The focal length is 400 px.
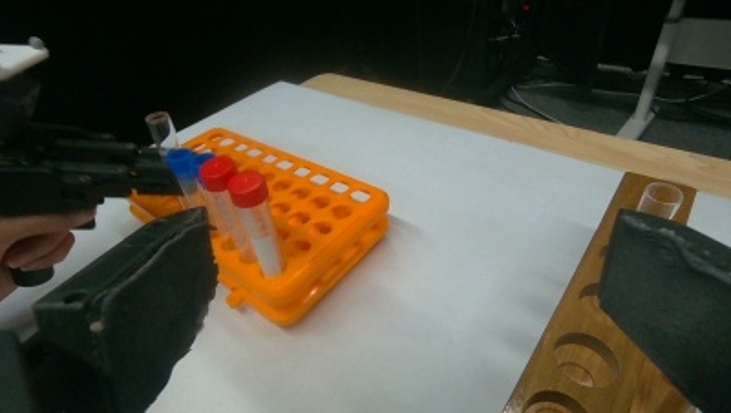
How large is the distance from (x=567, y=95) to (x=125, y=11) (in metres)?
1.708

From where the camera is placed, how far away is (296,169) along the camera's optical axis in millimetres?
355

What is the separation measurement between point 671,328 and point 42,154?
0.318 m

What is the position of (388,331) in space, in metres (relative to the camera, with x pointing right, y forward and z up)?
(0.016, 0.270, -0.085)

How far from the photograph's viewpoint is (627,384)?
0.472 ft

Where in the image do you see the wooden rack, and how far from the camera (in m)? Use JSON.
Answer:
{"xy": [600, 329], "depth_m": 0.160}

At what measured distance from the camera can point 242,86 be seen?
4.245 feet

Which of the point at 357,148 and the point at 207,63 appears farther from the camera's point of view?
the point at 207,63

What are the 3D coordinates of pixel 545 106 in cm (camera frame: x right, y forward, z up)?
(78.9, 172.8, 43.7)

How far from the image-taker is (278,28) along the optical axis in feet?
4.494

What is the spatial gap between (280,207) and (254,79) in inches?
44.99

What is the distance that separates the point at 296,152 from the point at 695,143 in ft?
5.142

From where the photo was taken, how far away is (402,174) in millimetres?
408

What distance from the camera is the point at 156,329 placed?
0.067 meters

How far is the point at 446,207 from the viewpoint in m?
0.360

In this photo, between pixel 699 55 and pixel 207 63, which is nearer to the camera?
pixel 207 63

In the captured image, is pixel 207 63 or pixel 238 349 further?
pixel 207 63

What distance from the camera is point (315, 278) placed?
0.875 ft
